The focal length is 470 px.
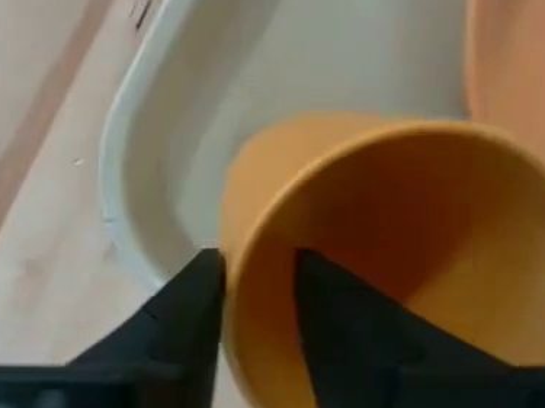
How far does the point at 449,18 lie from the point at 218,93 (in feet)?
0.308

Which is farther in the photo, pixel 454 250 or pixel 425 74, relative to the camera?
pixel 425 74

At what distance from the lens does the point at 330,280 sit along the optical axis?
0.089 meters

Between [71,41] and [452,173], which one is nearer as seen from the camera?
[452,173]

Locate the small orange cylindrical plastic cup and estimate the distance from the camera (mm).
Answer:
[406,266], 148 mm

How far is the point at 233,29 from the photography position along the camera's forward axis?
175 millimetres

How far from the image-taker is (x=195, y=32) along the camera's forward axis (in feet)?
0.538

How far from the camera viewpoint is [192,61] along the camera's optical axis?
171 millimetres

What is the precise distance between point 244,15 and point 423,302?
11.8cm

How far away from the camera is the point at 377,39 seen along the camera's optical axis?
7.31 inches

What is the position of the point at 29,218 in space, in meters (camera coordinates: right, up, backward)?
(-0.102, -0.006, -0.188)

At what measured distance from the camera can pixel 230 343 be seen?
0.092 meters

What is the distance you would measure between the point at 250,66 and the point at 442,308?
109mm

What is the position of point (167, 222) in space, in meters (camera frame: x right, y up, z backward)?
(-0.043, -0.008, -0.189)

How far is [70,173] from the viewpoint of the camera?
0.606 feet

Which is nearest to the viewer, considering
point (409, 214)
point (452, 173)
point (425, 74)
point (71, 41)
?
point (452, 173)

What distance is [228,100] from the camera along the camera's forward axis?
0.603 ft

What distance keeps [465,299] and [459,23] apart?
0.374ft
